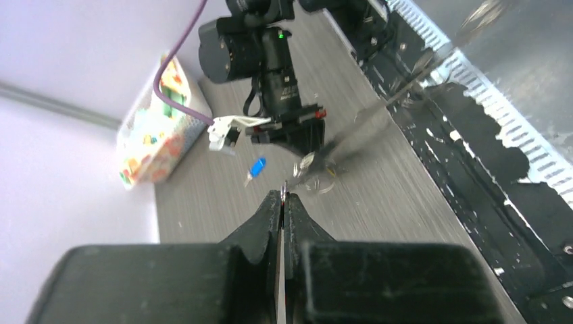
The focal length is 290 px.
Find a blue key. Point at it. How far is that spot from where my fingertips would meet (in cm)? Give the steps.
Where the fingertips would meet: pixel (281, 198), depth ≈ 14.9 cm
Blue key: pixel (259, 165), depth ≈ 63.6 cm
Ahead = object depth - fingertip depth = 63.6 - 14.9 = 48.7 cm
Right of the fingertips ≈ -5.5 cm
Down from the fingertips ≈ -1.5 cm
Straight-line distance = √(ahead² + right² + down²) = √(48.7² + (-5.5)² + (-1.5)²) = 49.0 cm
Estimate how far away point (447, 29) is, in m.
0.441
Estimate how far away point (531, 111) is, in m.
0.354
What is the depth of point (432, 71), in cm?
44.1
